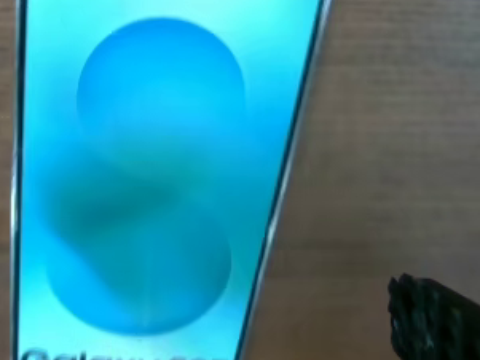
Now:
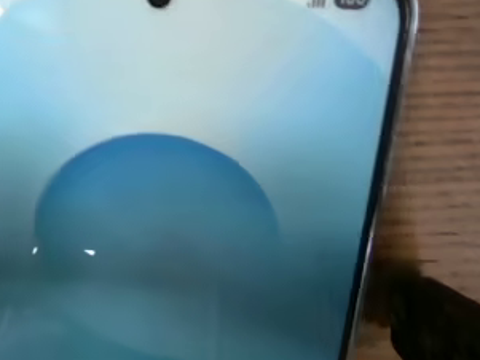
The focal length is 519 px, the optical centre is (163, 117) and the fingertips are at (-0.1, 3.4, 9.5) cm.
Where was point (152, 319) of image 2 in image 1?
[148, 161]
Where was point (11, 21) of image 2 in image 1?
out of view
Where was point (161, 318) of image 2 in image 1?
[153, 162]
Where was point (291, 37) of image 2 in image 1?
out of view
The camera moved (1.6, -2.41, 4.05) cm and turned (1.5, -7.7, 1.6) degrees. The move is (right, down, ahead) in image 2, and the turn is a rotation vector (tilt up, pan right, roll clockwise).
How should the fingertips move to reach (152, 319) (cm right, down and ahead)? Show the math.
Match in image 1: (148, 161)
Lens distortion: small
Without the rotation = (148, 161) rotated by (-1.5, 7.7, -1.6) degrees = (219, 174)
Shift in y = 174 − 319 = -145 px
Pixels from centre = 174 − 117 = 57 px
Depth = (focal length × move down − pixels from centre × move ahead) ÷ shift = (519 × (-2.41) − 57 × 4.05) ÷ (-145) = (-1250.79 − 230.85) ÷ (-145) = -1481.64 ÷ (-145) = 10.2 cm
Right of the camera = (x − centre x) × depth ÷ focal length = (152 − 163) × 10.2 ÷ 519 = -0.2 cm
Down from the camera = (y − centre y) × depth ÷ focal length = (319 − 117) × 10.2 ÷ 519 = 4.0 cm
From the fingertips = (right, down, depth) − fingertips = (-0.2, 4.0, 10.2) − (-0.1, 3.4, 9.5) = (-0.1, 0.6, 0.7) cm
Between the fingers? yes
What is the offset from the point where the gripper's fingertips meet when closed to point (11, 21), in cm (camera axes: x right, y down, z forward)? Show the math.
Match in image 1: out of view, so can't triangulate
Depth ≈ 8.1 cm
Right of the camera = (x − centre x) × depth ÷ focal length = (11 − 163) × 8.1 ÷ 519 = -2.4 cm
Down from the camera = (y − centre y) × depth ÷ focal length = (21 − 117) × 8.1 ÷ 519 = -1.5 cm
From the fingertips = (right, down, depth) − fingertips = (-2.4, -1.5, 8.1) − (-0.1, 3.4, 9.5) = (-2.3, -4.9, -1.4) cm
Between the fingers? no
